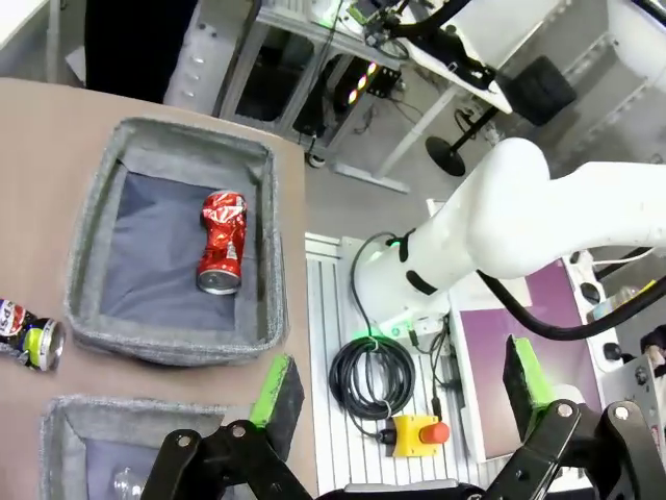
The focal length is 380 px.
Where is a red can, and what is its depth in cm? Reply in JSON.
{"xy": [221, 255], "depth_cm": 41.1}
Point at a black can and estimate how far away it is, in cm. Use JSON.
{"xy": [31, 333], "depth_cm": 27.4}
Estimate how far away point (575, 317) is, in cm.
78.6
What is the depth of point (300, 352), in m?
0.462
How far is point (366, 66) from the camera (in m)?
1.700
